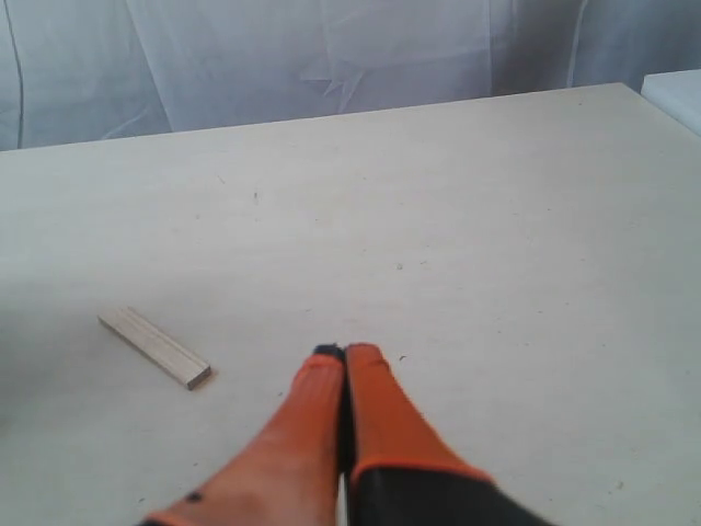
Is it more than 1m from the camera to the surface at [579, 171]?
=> No
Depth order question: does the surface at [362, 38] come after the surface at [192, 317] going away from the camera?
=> Yes
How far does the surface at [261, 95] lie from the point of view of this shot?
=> Somewhere near 0.772m.
